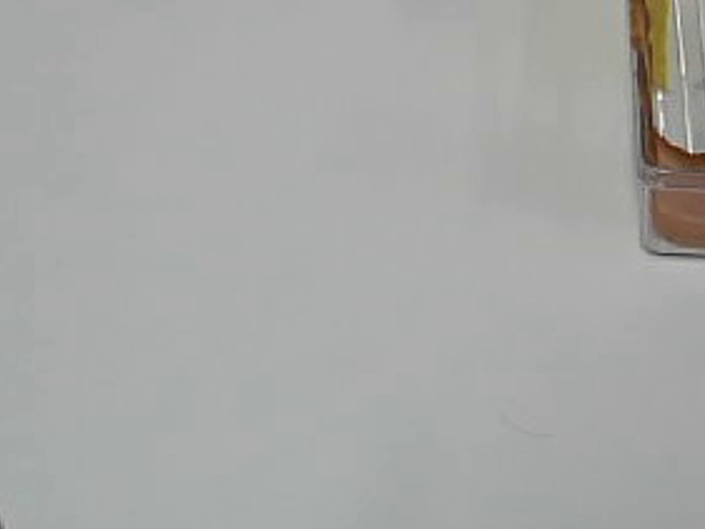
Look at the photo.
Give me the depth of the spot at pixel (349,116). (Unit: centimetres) Its depth is about 52.5 cm.
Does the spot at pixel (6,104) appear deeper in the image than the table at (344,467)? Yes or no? Yes.
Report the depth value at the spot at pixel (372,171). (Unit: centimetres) Somewhere near 50.3 cm.
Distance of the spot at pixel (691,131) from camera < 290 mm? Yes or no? No.
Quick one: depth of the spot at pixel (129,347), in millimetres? I'd say 451 mm.
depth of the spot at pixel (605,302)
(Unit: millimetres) The spot at pixel (605,302) sits about 451 mm away.
